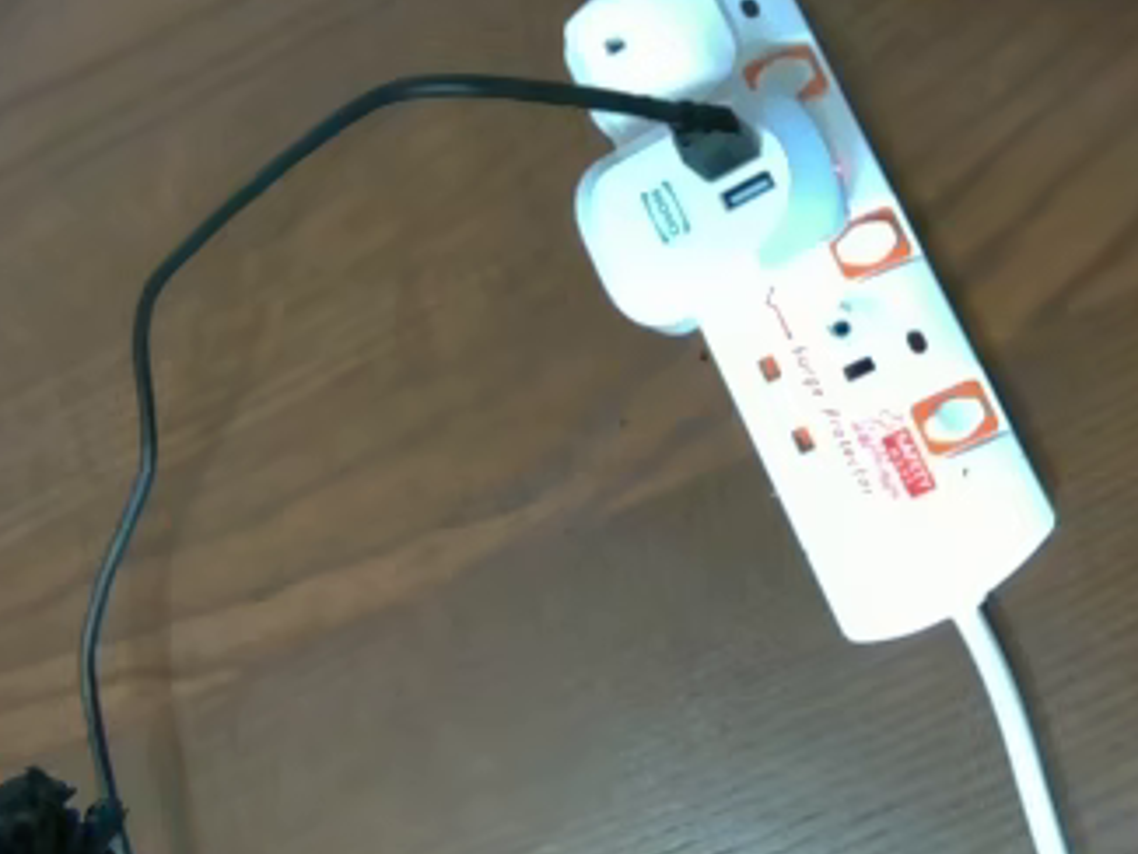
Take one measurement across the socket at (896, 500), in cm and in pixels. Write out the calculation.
True span ≈ 6.6 cm
Endpoints: (802, 548), (1020, 438)
Span in pixels = √((1020 − 802)² + (548 − 438)²) = 244 px
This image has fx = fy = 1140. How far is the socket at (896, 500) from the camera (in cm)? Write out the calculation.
Depth = focal length × true span ÷ span in pixels = 1140 × 6.6 ÷ 244 = 30.8 cm
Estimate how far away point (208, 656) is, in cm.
39.3
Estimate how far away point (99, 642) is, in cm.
40.5
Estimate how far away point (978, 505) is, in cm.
30.4
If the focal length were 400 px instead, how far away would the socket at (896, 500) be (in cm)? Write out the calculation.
Depth = focal length × true span ÷ span in pixels = 400 × 6.6 ÷ 244 = 10.8 cm
